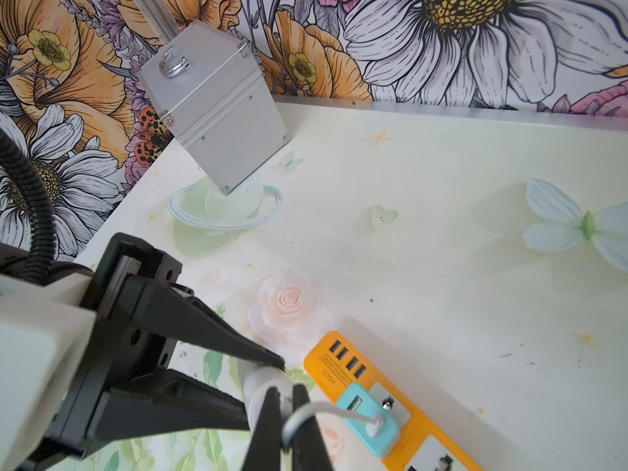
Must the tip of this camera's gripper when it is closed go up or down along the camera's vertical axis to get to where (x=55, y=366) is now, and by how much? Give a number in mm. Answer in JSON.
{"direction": "up", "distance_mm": 27}

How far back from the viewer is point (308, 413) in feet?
0.249

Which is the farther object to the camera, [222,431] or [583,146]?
[583,146]

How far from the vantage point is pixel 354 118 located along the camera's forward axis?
46.8cm

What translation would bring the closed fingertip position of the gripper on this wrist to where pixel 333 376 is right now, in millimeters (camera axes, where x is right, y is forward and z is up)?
(27, 141, -63)

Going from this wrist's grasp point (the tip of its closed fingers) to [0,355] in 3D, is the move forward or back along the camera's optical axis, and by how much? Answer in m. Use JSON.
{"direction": "back", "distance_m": 0.047}

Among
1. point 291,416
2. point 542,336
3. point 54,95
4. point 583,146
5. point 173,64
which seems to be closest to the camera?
point 291,416

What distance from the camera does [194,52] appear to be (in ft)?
1.381

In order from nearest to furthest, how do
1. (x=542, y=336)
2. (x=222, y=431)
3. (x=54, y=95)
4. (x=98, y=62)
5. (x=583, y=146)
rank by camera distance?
(x=542, y=336)
(x=222, y=431)
(x=583, y=146)
(x=54, y=95)
(x=98, y=62)

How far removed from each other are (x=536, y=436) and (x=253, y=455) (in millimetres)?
268

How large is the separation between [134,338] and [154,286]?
2.9 centimetres

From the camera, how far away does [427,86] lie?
43.7 cm

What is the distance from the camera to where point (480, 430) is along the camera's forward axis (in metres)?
0.233

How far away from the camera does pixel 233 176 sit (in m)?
0.469

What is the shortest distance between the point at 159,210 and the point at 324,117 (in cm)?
37.9

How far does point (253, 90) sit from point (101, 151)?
0.446 meters

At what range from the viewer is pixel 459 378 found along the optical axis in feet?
0.832

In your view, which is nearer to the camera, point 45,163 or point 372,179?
point 372,179

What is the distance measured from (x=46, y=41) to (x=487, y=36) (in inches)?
29.11

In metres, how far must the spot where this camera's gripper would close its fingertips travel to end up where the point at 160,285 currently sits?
0.078

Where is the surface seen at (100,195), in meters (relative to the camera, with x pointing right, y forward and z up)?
(-0.529, 0.600, 0.092)

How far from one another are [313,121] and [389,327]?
0.368 m

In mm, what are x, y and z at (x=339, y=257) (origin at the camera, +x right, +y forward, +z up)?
(31, 351, -28)

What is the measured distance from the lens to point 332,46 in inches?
18.07

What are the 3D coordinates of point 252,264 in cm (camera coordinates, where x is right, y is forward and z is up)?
(-9.3, 38.8, -4.2)

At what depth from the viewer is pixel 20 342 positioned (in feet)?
0.158
